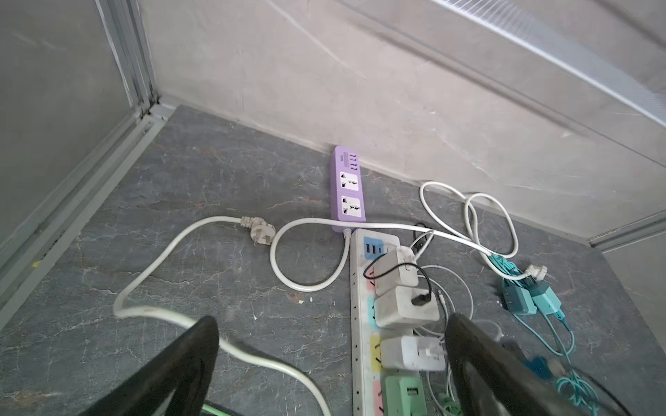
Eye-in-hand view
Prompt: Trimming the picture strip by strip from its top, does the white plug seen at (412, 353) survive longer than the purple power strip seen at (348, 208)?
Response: Yes.

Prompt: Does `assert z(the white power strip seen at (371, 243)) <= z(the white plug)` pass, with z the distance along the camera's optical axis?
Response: No.

